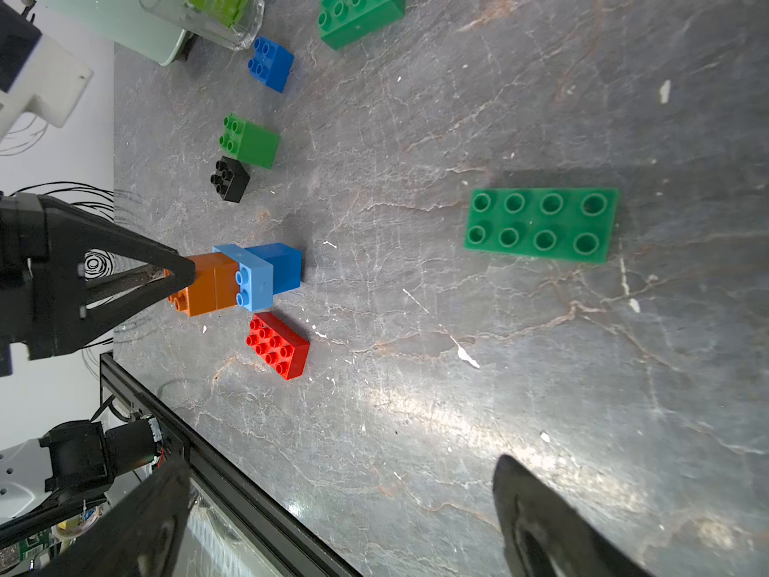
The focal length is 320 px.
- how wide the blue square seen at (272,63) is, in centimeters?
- 3.6 cm
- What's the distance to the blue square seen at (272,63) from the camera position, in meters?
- 0.286 m
